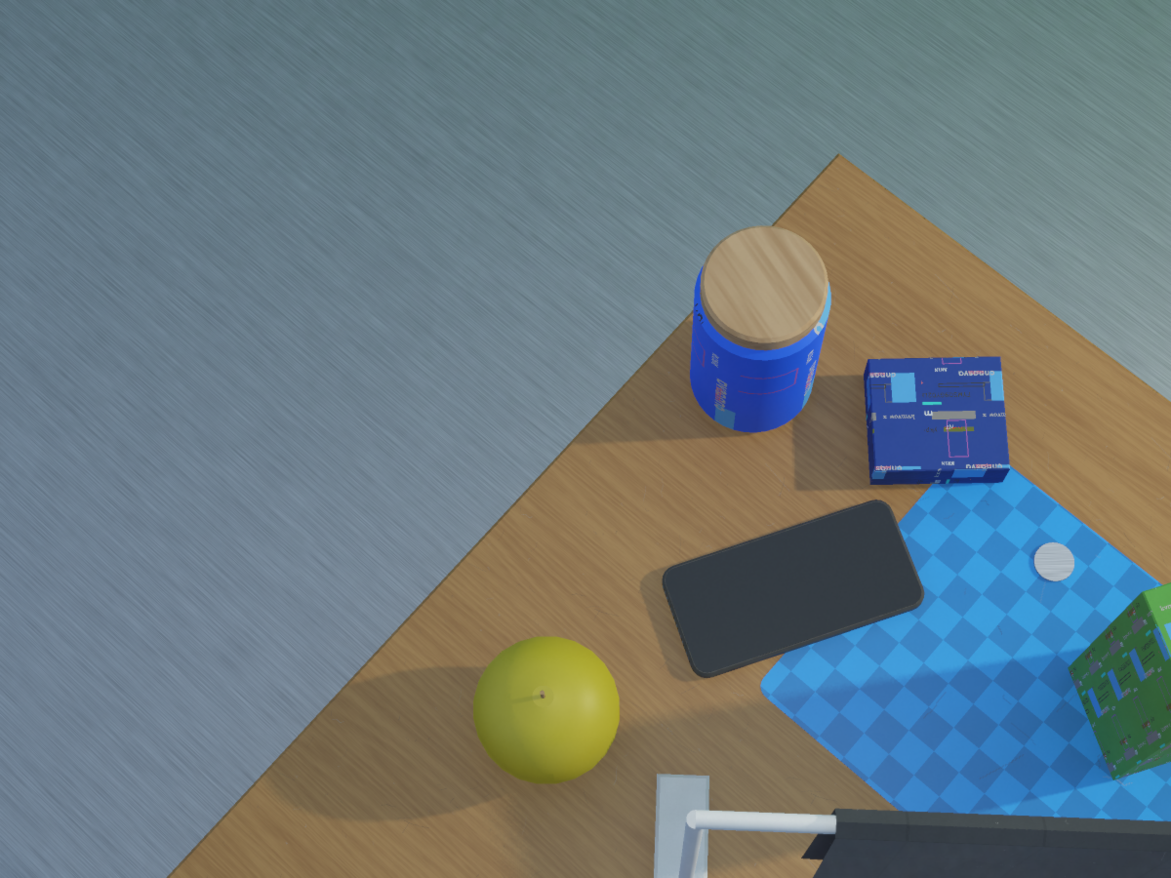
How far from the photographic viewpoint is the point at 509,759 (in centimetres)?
105.9

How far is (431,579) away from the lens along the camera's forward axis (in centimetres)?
207.1

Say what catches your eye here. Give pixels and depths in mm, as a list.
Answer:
- phone [791,588]: 1134 mm
- jar [758,328]: 1039 mm

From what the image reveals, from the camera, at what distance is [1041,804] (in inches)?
43.20

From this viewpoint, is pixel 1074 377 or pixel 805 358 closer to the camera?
pixel 805 358

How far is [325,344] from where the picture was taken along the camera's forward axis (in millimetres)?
2163

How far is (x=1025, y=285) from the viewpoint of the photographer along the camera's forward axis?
2160mm

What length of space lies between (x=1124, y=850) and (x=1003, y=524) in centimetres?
48.5

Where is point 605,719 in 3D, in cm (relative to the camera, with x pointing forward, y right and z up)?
(106.2, 1.1, -15.5)

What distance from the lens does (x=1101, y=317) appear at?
214.4cm

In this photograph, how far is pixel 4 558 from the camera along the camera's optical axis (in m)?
2.094

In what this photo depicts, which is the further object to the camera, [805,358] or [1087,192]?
[1087,192]

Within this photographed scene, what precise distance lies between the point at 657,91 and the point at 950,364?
1.164 metres

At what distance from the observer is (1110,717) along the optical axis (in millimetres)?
1069

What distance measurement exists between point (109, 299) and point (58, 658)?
418 mm

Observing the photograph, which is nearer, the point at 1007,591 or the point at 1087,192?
the point at 1007,591

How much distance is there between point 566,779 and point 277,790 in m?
0.173

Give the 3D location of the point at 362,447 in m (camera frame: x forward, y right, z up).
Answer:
(2.122, -0.246, -0.009)
